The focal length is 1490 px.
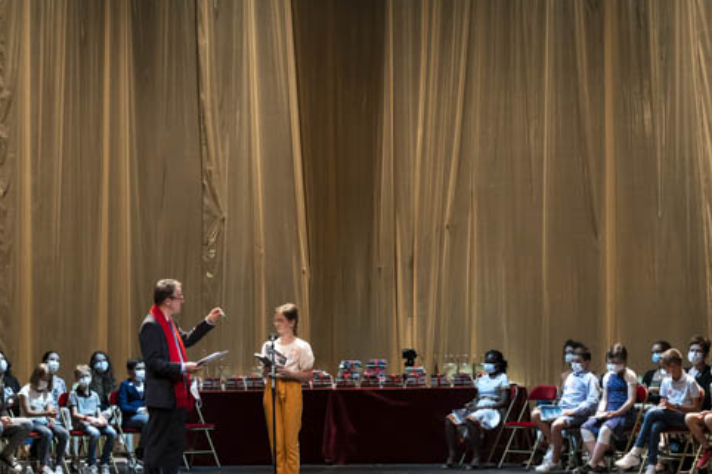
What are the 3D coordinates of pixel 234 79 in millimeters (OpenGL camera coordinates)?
(-1328, 1716, -16305)

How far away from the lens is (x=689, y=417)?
11.8m

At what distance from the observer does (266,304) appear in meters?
16.0

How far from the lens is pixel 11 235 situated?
16.3 metres

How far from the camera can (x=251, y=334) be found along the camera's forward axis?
15946 millimetres

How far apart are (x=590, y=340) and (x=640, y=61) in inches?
117

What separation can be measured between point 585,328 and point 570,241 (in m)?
0.94

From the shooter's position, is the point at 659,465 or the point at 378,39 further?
the point at 378,39

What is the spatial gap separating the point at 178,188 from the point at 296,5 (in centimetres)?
239

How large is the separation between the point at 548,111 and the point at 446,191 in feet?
4.47

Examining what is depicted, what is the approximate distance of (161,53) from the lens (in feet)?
54.0

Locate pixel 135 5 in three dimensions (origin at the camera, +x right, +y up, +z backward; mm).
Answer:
(-2442, 2558, -16557)

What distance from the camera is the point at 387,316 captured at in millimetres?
16029

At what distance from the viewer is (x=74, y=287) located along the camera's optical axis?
53.3ft

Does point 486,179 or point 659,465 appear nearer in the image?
point 659,465

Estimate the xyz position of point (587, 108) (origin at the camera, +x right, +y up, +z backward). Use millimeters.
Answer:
(2434, 1349, -15986)

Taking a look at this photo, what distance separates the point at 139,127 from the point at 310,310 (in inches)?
109

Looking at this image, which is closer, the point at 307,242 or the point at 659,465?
the point at 659,465

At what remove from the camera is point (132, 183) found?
16348 mm

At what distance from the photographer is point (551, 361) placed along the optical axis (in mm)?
15746

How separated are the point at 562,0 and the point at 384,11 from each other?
6.21ft
